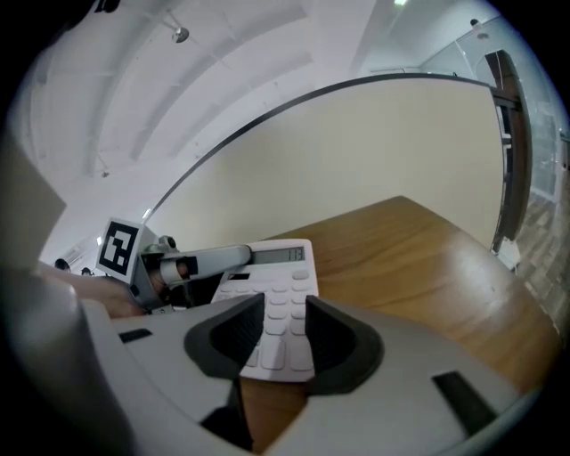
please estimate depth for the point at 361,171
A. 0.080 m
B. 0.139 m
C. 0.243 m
C

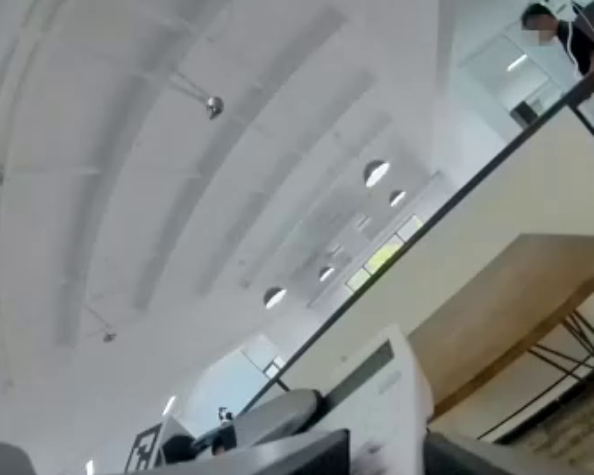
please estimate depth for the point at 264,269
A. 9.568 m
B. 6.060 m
B

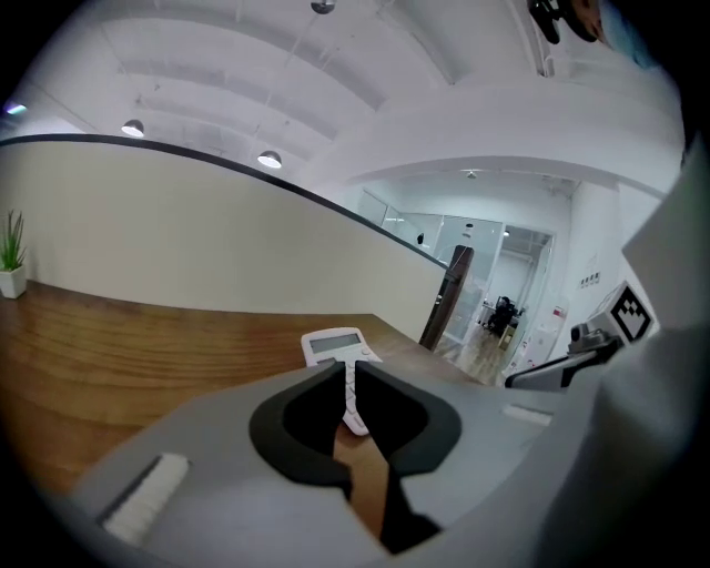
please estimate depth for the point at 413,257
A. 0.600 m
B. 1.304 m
A

